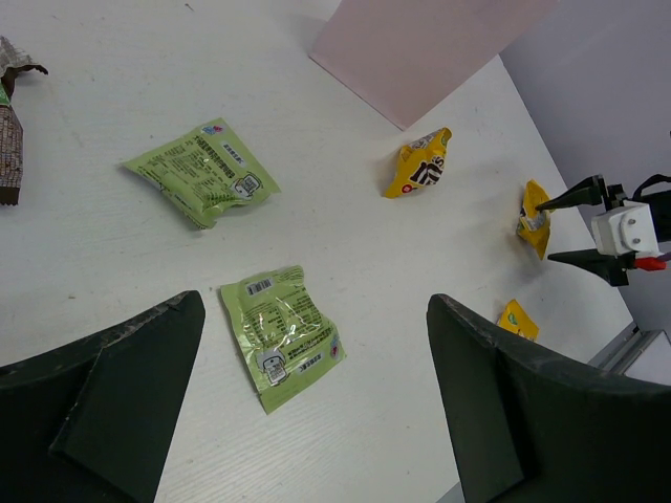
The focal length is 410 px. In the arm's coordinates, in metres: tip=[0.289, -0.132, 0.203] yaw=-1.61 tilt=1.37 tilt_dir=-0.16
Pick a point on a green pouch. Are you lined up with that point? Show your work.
Green pouch: at (289, 343)
Where the gripper would land if it went straight down: (183, 376)
Error right in the picture ≈ 0.076 m
Error up in the picture ≈ 0.032 m
Picture right, in the arm's axes = (cos(yaw), sin(yaw)) = (cos(-1.61), sin(-1.61)) = (-0.039, -0.999)
Picture up, in the arm's axes = (-sin(yaw), cos(yaw)) = (0.999, -0.039)
Move = error right × picture right + error up × picture up = 0.076 × (-0.039, -0.999) + 0.032 × (0.999, -0.039) = (0.029, -0.077) m
New position = tip + move = (0.289, -0.132) + (0.029, -0.077) = (0.318, -0.209) m
Length of the move = √(0.029² + (-0.077)²) = 0.082 m
Lined up (within 0.02 m)? 0.082 ≥ 0.02, so no
